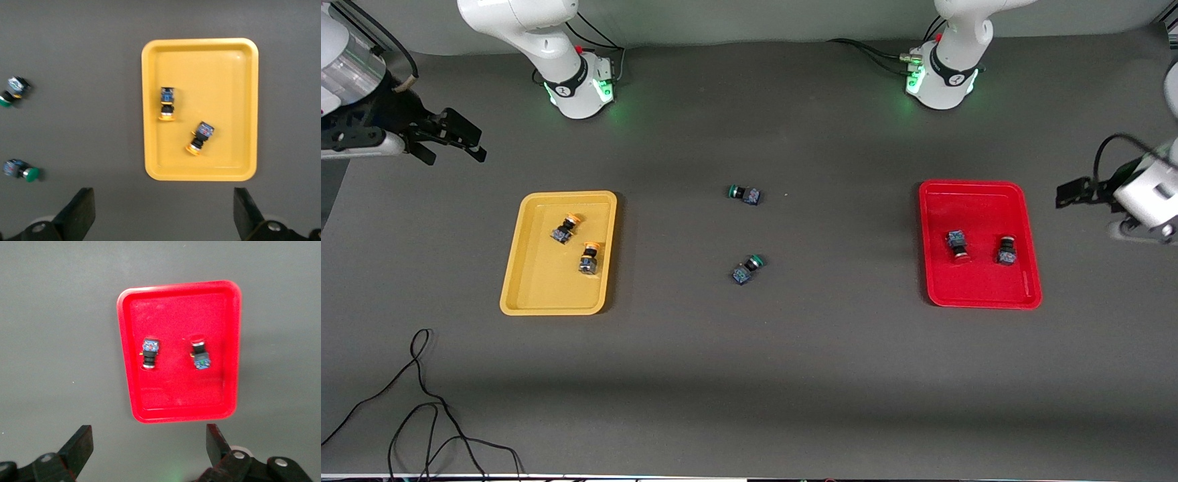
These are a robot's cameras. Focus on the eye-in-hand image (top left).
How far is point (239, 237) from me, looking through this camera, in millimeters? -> Point (239, 237) sits about 608 millimeters away.
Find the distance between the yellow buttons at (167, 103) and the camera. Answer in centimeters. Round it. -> The depth is 55 centimeters.
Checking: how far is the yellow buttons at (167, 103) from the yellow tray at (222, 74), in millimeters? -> ~150 millimeters
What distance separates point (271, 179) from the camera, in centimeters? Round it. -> Somewhere near 58 centimeters.
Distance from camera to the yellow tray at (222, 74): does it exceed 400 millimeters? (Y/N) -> Y
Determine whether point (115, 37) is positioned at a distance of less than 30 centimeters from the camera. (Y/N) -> N
